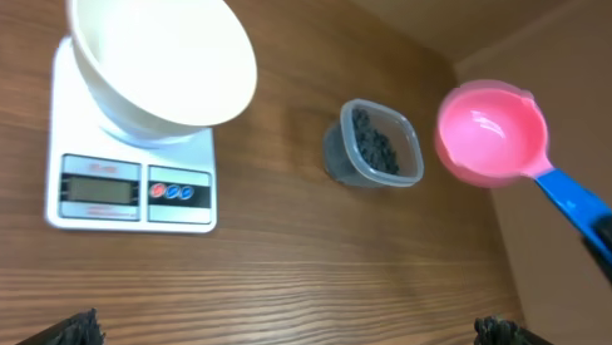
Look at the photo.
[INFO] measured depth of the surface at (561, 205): 26.3 cm
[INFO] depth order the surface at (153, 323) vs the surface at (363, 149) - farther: The surface at (363, 149)
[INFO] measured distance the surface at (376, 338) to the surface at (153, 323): 30.3 cm
